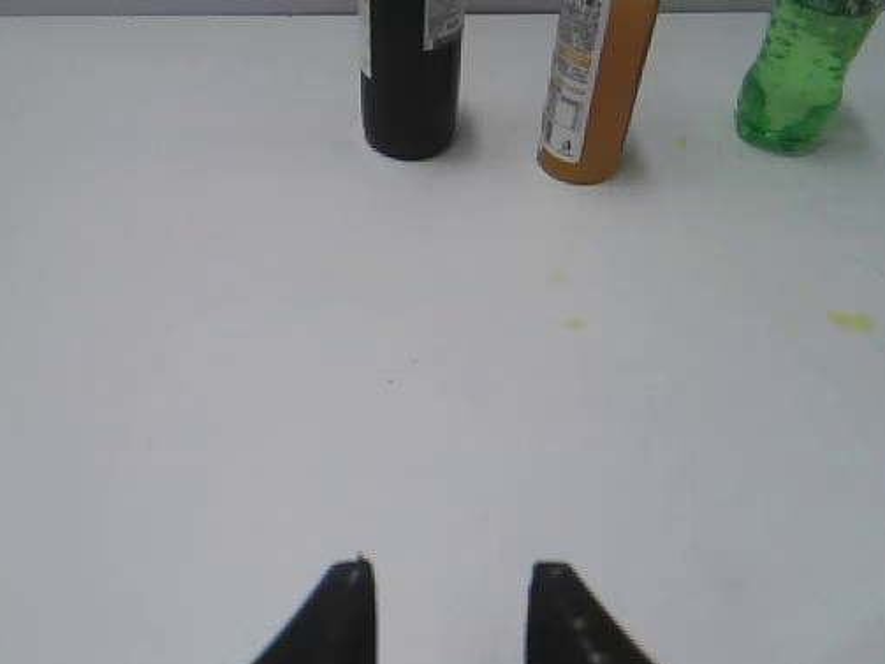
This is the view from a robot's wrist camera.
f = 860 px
teleop check: sideways distance from claw to the bottle @ 602,39 in millimetres? Roughly is fine. Digits only. Positive means right.
Answer: +83
if the hand moves 710mm straight ahead, does it still fall short of the bottle @ 602,39
True or false?
Answer: False.
Looking at the wrist camera feed, what's the up/down separation between the bottle @ 602,39 and the gripper's pointing line in millimetres? Roughly is fine. Digits only. Positive means up.
Answer: +82
